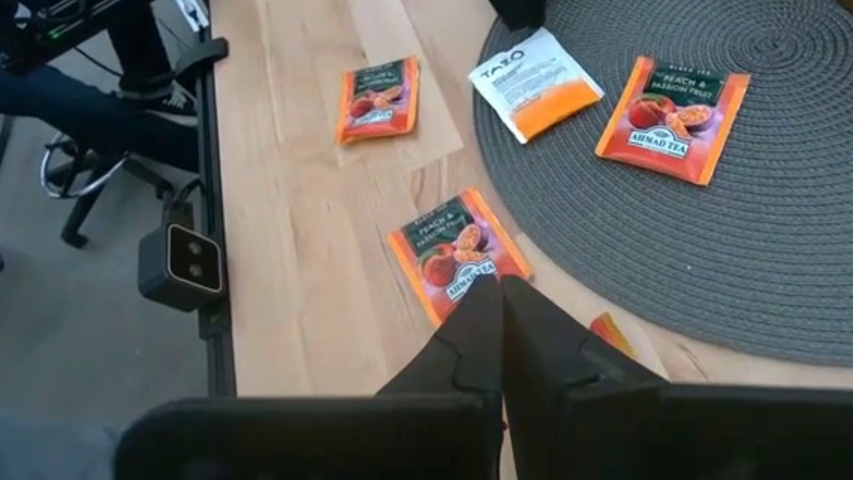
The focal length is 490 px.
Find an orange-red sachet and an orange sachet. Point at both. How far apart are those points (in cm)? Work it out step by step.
Orange-red sachet: at (681, 100), depth ~ 28.9 cm
Orange sachet: at (451, 247), depth ~ 29.8 cm
Gap in the image plane ~ 16.4 cm
Depth gap = 29.8 - 28.9 = 0.9 cm
Straight-line distance = sqrt(gap in the image plane**2 + depth gap**2) = sqrt(16.4**2 + 0.9**2) = 16.4 cm
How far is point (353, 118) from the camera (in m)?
0.37
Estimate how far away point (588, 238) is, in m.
0.27
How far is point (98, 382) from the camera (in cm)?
142.8
